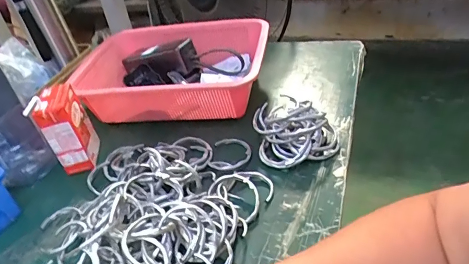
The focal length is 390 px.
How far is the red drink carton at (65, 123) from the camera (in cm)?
53.2
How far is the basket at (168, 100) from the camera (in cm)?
63.7
